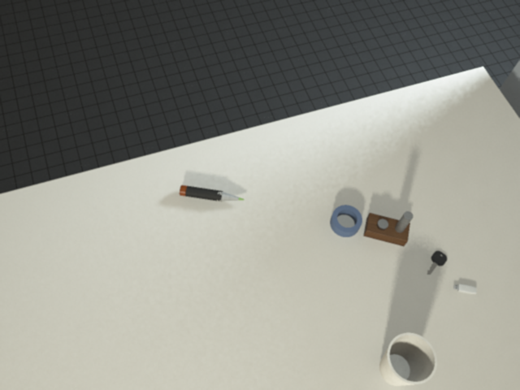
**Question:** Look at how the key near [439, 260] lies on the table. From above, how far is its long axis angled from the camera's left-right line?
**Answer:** Roughly 50°.

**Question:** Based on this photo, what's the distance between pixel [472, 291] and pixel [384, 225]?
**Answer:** Roughly 165mm.

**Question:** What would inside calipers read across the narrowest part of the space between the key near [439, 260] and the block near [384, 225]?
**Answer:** Roughly 45mm.

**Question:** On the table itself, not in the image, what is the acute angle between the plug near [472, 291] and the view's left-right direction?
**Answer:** Roughly 10°.

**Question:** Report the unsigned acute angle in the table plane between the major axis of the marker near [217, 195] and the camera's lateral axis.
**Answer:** Roughly 8°.

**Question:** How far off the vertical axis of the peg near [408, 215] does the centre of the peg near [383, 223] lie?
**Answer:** Roughly 28mm.

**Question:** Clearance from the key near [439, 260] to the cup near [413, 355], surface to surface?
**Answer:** Roughly 134mm.

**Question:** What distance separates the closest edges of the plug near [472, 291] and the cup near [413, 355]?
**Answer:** Roughly 135mm.

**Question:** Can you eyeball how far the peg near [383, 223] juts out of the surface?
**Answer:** Roughly 7mm.

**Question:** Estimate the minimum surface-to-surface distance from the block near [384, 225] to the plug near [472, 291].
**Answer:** Roughly 93mm.

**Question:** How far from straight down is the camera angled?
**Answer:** Roughly 28°.

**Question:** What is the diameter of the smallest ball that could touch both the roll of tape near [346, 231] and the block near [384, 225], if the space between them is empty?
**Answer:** Roughly 8mm.

